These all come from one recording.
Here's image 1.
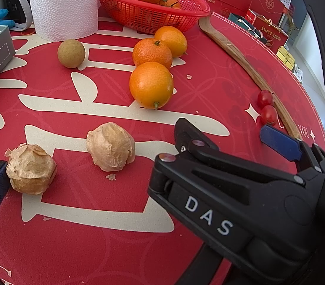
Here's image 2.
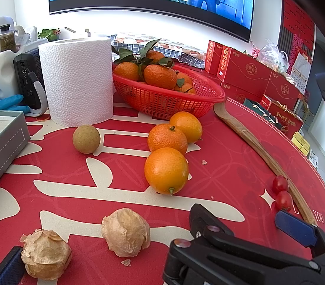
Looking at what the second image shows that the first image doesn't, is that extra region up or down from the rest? up
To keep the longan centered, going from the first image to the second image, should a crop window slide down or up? down
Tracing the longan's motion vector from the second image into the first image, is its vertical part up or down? up
